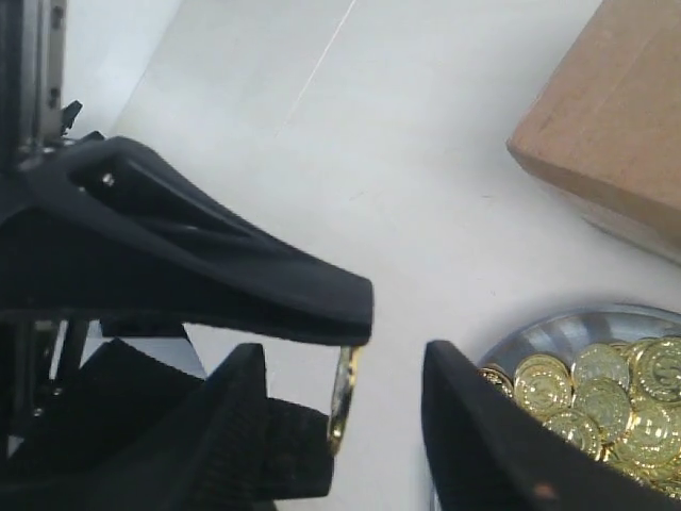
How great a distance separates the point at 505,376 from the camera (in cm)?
33.4

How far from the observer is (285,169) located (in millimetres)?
728

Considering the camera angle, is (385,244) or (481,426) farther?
(385,244)

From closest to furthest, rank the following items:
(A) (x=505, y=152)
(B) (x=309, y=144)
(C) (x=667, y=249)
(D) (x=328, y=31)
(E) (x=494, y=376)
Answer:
(C) (x=667, y=249) → (E) (x=494, y=376) → (A) (x=505, y=152) → (B) (x=309, y=144) → (D) (x=328, y=31)

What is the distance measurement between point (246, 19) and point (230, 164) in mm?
487

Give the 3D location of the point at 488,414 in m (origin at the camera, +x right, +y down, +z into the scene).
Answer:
(0.024, 0.029, 0.084)

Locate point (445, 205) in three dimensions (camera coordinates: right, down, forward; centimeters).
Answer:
(9.2, -2.5, 45.6)

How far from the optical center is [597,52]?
25.8 cm

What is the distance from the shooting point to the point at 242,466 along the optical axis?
3.75 inches

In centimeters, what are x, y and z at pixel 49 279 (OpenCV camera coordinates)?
(-5.1, 0.8, 9.3)

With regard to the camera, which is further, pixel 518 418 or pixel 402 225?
pixel 402 225

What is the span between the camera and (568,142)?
249 mm

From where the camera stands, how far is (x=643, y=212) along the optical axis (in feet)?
0.735

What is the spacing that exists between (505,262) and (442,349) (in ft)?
0.954

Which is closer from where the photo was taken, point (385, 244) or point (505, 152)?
point (505, 152)

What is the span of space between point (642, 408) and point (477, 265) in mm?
154

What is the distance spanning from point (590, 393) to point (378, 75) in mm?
460

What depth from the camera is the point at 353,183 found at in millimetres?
582

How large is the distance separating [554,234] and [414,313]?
0.418 feet

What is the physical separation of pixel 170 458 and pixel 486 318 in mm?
330

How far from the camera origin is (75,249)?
0.093 metres

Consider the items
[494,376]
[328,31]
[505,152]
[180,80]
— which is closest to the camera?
[494,376]

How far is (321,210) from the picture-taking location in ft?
2.002
